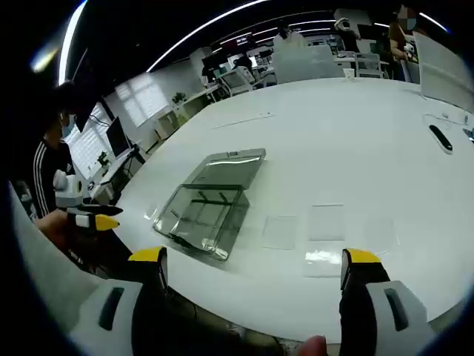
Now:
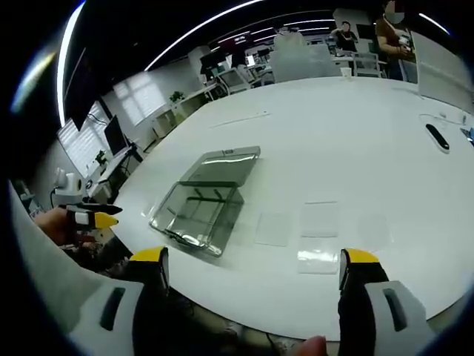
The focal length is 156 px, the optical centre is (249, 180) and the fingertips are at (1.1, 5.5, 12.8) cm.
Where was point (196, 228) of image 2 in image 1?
[201, 232]
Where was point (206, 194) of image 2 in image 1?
[210, 197]
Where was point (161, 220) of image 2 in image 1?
[165, 223]
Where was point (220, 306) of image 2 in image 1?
[223, 309]
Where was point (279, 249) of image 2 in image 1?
[286, 253]
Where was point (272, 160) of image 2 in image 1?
[277, 162]
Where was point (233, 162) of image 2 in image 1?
[238, 164]
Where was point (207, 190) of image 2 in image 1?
[212, 193]
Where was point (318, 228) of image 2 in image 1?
[325, 231]
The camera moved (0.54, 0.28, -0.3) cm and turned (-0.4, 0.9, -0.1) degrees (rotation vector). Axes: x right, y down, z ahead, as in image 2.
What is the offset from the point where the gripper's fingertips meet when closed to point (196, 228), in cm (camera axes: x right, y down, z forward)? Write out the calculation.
In image 1: (201, 232)
Lens distortion: small
Without the rotation = (201, 232) rotated by (0.4, -0.9, 0.1) degrees = (198, 231)
Shift in y = 231 - 228 = 3 px, too small to triangulate
Estimated depth ≈ 26.7 cm
Right of the camera ≈ -9.7 cm
Down from the camera ≈ 9.0 cm
From the fingertips = (right, down, depth) - fingertips = (-9.7, 9.0, 26.7) - (1.1, 5.5, 12.8) = (-10.8, 3.5, 13.9) cm
Between the fingers? no
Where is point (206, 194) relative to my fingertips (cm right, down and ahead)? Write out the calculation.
In image 1: (210, 197)
Lens distortion: small
Without the rotation = (210, 197) rotated by (0.4, -0.9, 0.1) degrees = (207, 196)
Shift in y = 196 - 194 = 2 px, too small to triangulate
Estimated depth ≈ 30.5 cm
Right of the camera ≈ -8.7 cm
Down from the camera ≈ 2.9 cm
From the fingertips = (right, down, depth) - fingertips = (-8.7, 2.9, 30.5) - (1.1, 5.5, 12.8) = (-9.8, -2.6, 17.7) cm
Between the fingers? no
